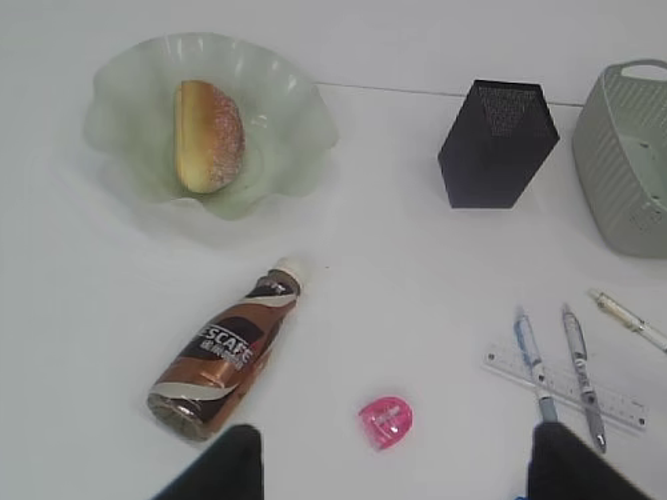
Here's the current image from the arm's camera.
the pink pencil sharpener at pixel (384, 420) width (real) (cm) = 4.2
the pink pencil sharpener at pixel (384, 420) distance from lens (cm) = 53.0
